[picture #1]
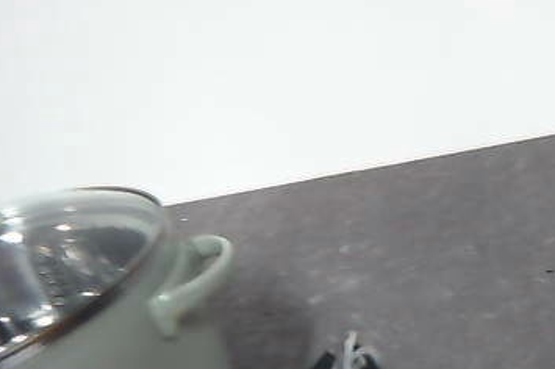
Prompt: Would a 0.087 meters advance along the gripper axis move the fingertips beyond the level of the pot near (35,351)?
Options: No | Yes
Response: No

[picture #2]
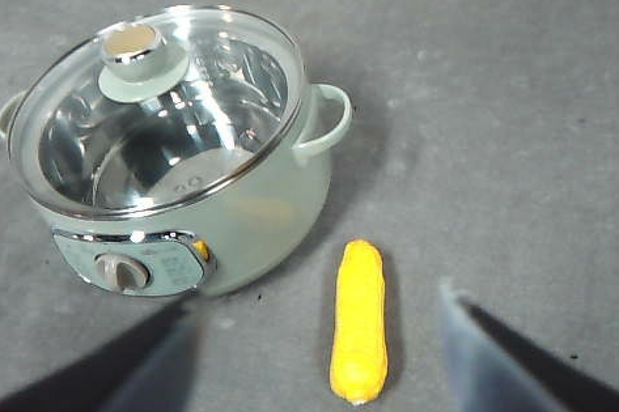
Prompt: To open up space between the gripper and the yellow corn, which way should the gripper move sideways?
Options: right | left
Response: left

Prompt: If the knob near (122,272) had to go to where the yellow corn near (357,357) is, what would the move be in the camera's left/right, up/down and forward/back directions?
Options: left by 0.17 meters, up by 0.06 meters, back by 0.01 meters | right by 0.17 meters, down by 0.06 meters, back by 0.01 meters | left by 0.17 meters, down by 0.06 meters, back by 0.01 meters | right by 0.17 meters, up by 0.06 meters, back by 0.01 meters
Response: right by 0.17 meters, down by 0.06 meters, back by 0.01 meters

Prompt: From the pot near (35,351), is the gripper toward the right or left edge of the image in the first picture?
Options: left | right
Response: right

